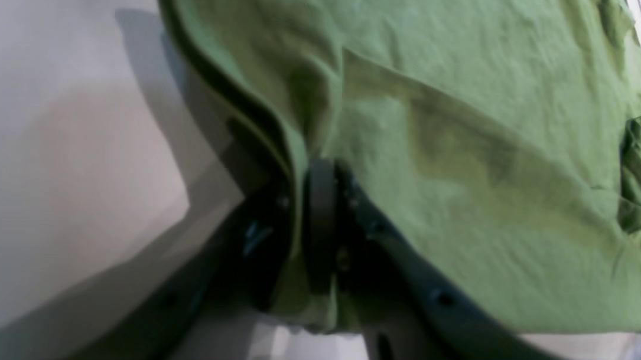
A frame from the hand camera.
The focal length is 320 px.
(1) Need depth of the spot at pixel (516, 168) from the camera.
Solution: The spot at pixel (516, 168) appears at a camera distance of 18.5 cm.
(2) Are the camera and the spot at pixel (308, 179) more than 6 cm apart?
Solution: Yes
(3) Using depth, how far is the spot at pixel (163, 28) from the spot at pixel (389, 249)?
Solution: In the real scene, the spot at pixel (163, 28) and the spot at pixel (389, 249) are separated by 9.5 cm, point to point.
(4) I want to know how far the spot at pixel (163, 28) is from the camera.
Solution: Looking through the camera, the spot at pixel (163, 28) is about 10.1 cm away.
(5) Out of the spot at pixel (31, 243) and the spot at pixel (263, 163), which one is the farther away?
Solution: Looking at the spot at pixel (31, 243) and the spot at pixel (263, 163), the one further back is the spot at pixel (263, 163).
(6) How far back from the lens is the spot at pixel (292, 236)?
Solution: The distance between the camera and the spot at pixel (292, 236) comes out to 9.8 cm.
